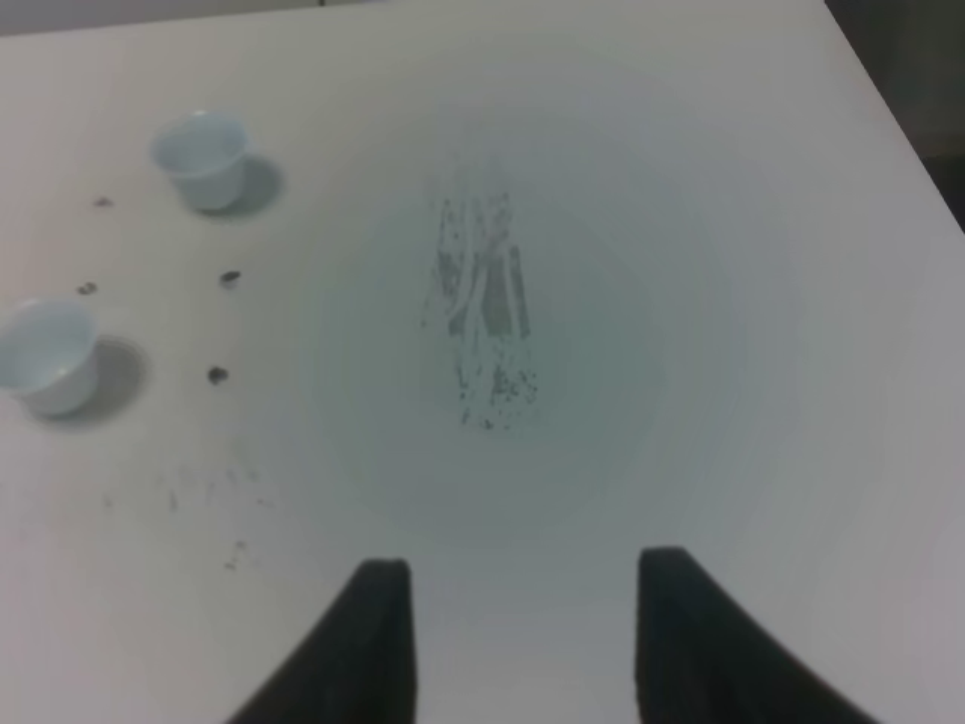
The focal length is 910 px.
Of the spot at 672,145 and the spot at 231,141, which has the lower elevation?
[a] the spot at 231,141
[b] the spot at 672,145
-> [b]
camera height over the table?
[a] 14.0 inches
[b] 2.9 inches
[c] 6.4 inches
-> [a]
